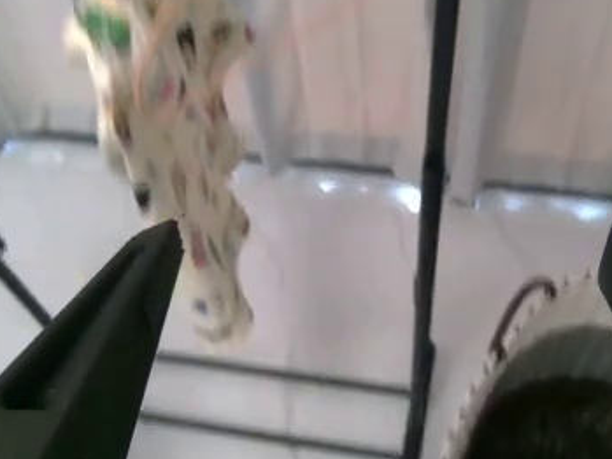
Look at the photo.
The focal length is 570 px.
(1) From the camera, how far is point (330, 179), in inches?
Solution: approximately 64.2 inches
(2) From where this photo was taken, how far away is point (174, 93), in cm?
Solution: approximately 59.4 centimetres
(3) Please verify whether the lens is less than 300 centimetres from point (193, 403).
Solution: yes
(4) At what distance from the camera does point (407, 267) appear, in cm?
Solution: approximately 141.4 centimetres
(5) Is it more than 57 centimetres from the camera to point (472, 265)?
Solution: yes
